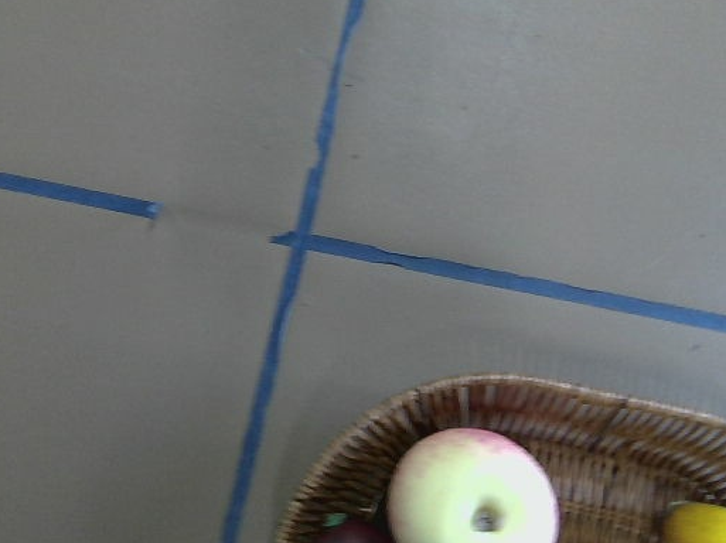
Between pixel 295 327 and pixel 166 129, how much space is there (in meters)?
0.147

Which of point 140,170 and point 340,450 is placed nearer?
point 340,450

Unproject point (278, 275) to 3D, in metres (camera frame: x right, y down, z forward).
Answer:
(-0.051, 0.002, 0.393)

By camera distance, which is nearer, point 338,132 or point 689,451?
point 689,451

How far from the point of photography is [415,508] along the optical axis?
305 mm

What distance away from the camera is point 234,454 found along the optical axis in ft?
1.237

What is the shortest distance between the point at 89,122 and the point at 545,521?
0.345 metres

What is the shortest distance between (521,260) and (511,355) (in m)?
0.057

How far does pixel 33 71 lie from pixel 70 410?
21.3 cm

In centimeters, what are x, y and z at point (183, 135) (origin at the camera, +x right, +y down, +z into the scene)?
(-11.1, -8.4, 40.5)

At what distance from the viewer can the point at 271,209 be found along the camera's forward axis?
1.308ft

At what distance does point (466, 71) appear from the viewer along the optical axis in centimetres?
41.4

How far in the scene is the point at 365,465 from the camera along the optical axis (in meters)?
0.353

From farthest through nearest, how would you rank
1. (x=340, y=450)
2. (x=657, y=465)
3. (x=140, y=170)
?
(x=140, y=170) > (x=657, y=465) > (x=340, y=450)

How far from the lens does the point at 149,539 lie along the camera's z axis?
1.211ft

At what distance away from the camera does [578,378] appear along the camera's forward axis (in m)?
0.386

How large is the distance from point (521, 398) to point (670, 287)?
0.126m

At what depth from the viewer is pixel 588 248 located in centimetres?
39.8

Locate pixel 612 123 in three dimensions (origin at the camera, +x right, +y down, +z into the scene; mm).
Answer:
(153, -91, 410)

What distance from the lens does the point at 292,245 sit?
0.396 metres

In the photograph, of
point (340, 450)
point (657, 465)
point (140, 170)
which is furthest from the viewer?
point (140, 170)

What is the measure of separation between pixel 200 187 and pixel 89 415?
0.495 feet

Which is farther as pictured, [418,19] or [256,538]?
[418,19]
